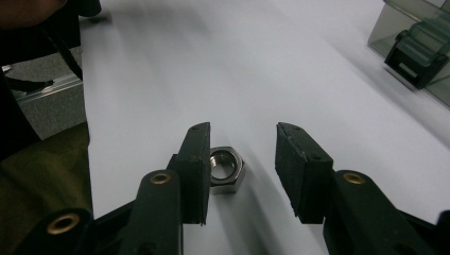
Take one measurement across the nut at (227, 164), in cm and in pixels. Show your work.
Physical size ≈ 2.2 cm
Edges: (227, 147), (227, 192)
Size in pixels = 192 - 147 = 45 px
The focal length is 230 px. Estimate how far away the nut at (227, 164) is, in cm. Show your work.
Depth = focal length · physical size / size in pixels = 230 · 2.2 / 45 = 11.2 cm
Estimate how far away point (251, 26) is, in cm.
19.4
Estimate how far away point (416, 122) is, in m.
0.13
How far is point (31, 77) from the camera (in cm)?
116.8
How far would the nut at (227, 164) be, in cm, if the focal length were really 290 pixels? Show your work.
Depth = focal length · physical size / size in pixels = 290 · 2.2 / 45 = 14.2 cm
